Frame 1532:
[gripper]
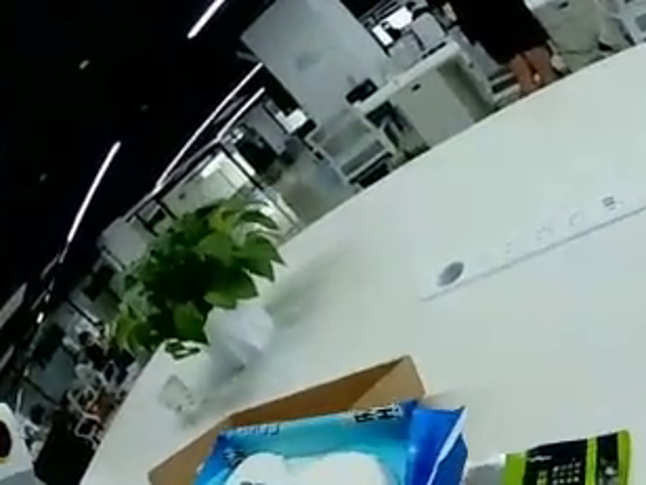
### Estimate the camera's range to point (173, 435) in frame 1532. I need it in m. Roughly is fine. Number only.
0.9

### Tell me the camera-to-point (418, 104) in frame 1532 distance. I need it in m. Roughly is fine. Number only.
3.0

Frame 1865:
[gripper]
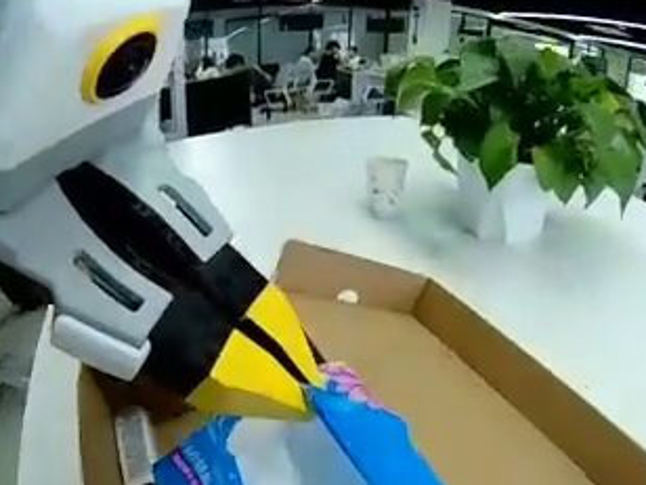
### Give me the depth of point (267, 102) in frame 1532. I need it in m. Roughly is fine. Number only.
6.1

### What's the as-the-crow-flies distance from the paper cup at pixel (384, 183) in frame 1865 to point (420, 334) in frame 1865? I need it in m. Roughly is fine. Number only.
0.4

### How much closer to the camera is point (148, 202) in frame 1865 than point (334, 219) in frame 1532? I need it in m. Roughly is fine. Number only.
1.1

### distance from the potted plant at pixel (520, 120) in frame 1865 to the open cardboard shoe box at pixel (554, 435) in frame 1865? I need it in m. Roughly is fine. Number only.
0.4

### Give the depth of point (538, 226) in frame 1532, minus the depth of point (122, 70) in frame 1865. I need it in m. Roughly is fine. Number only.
0.4

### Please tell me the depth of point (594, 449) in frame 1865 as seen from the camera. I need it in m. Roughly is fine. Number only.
0.2

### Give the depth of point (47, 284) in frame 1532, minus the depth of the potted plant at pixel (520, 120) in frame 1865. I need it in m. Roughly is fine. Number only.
5.4

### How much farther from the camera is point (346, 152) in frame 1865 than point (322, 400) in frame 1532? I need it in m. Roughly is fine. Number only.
0.7

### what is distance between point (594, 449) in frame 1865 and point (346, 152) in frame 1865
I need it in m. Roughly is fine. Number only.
1.0

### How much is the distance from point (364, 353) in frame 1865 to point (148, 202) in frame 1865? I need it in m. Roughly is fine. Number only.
0.2

